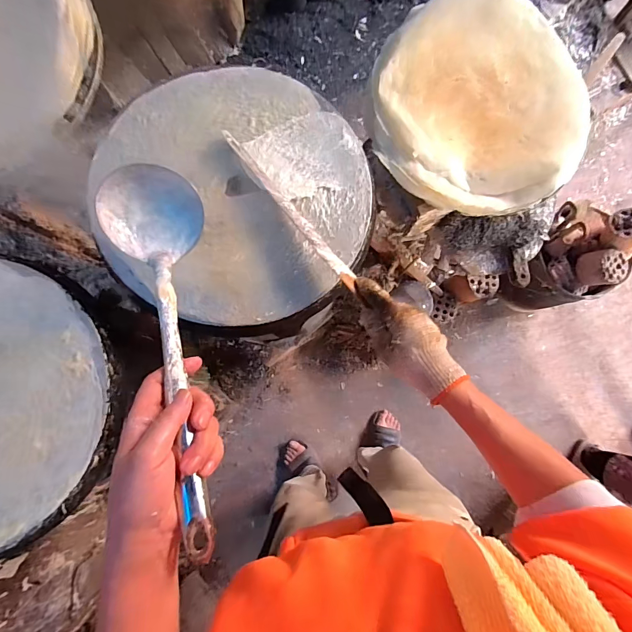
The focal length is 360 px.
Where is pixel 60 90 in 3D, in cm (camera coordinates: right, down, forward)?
(-34.4, -30.5, 51.7)

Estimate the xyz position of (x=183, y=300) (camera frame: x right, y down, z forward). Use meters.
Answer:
(-0.171, -0.020, 0.485)

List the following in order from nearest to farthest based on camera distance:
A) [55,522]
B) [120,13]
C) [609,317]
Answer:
[55,522] < [120,13] < [609,317]

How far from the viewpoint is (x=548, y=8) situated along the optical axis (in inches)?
52.37

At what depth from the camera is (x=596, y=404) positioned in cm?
126.7

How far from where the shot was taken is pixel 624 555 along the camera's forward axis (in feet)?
0.81

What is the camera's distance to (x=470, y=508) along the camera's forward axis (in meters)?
1.19

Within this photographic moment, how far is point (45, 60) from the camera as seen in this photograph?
19.73 inches

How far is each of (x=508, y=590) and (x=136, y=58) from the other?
5.448 ft

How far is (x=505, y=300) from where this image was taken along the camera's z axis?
129.2cm

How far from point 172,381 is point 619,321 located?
1669 mm

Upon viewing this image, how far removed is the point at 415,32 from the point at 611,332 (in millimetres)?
1348

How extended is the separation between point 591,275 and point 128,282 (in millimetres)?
1132

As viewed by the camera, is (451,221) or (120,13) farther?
(120,13)

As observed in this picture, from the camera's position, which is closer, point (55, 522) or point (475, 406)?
point (475, 406)

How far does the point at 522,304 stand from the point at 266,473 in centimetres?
108.2

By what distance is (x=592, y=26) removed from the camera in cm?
133.3

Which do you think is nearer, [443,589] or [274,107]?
[443,589]

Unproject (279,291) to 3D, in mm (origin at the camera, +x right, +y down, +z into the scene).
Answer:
(-46, -32, 486)

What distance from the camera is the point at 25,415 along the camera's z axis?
46.9 cm

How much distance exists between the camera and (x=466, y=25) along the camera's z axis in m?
0.60

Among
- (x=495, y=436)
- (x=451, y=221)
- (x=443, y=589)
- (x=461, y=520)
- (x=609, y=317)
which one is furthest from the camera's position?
(x=609, y=317)

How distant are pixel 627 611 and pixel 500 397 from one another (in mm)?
1228
